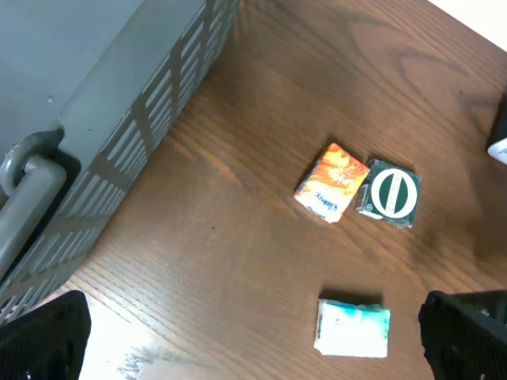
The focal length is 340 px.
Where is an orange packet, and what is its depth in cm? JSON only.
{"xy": [327, 189], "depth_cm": 36.9}
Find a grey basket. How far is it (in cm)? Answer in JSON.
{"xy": [86, 133], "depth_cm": 17.1}
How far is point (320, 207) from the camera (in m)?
0.369
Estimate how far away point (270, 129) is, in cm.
40.0
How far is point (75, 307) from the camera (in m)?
0.092
